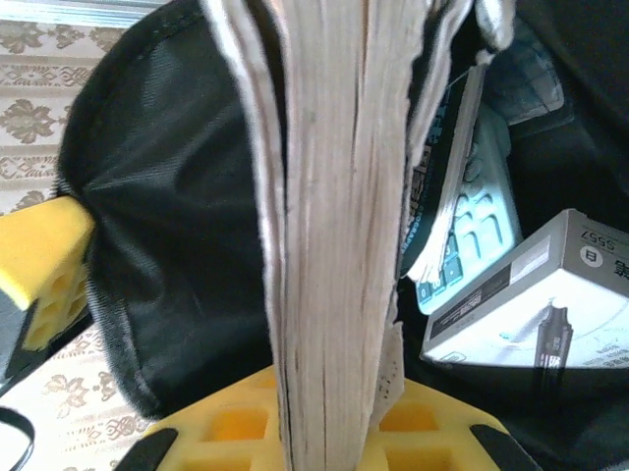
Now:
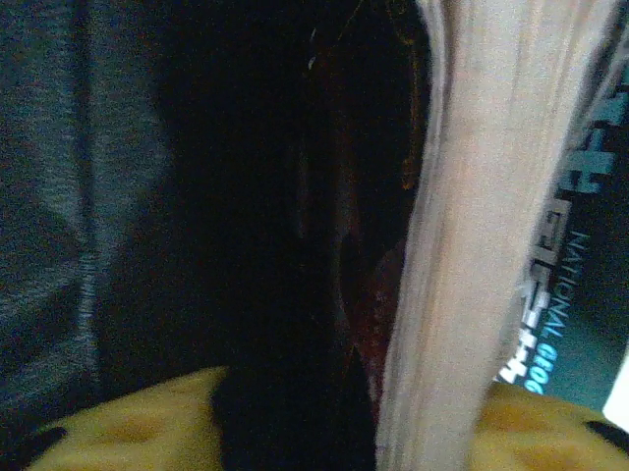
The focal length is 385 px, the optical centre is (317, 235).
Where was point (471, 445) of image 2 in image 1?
on the gripper
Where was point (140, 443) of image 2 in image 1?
on the gripper
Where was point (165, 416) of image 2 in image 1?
on the gripper
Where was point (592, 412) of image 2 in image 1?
on the gripper
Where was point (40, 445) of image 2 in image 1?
on the gripper
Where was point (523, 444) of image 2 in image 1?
on the gripper
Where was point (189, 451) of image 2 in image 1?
on the gripper
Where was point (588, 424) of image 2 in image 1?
on the gripper
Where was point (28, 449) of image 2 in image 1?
on the gripper
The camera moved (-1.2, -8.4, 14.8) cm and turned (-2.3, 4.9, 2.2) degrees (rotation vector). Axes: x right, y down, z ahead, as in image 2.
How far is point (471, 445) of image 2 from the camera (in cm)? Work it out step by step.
In image 1: it moves with the camera, so can't triangulate
Estimated depth ≈ 5.9 cm
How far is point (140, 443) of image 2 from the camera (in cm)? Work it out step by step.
In image 1: it moves with the camera, so can't triangulate
Estimated depth ≈ 6.0 cm
